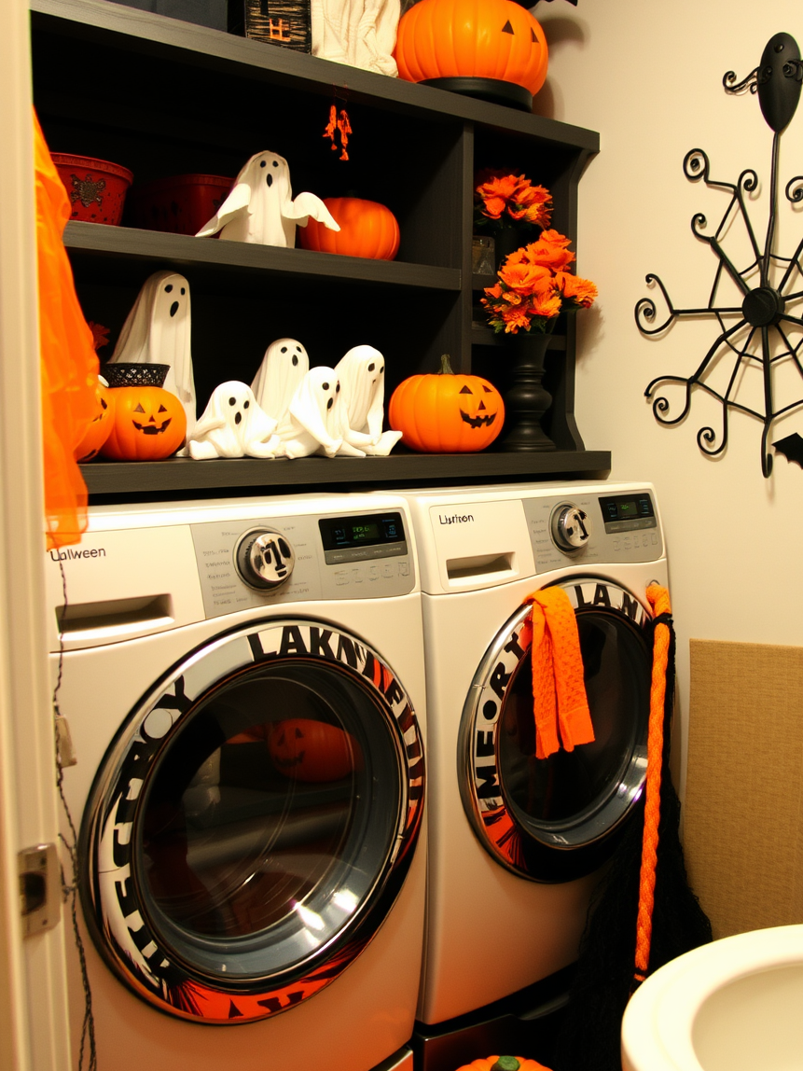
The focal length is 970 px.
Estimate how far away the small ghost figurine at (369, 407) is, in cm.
175.5
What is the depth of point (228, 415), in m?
1.562
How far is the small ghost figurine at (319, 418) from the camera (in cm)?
163.8
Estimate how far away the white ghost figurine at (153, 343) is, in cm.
164.3
